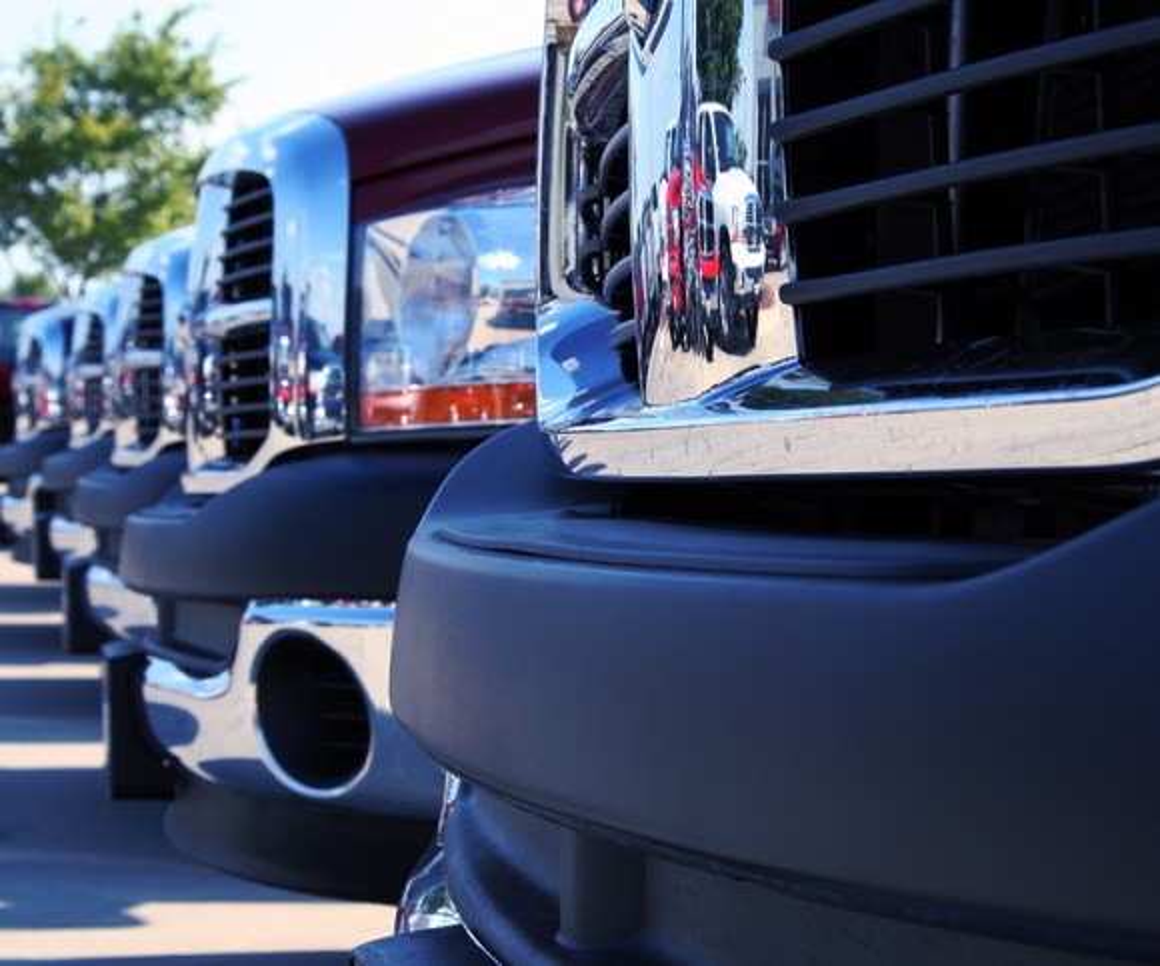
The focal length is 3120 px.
In the real scene, the headlight seen at <449, 315> and the chrome grille surround seen at <263, 295> are separated by 0.45 m, point to point.
The camera is separated from the headlight by 4.00 m.
From the viewpoint of this photo, the chrome grille surround seen at <263, 295> is 4.35 m away.
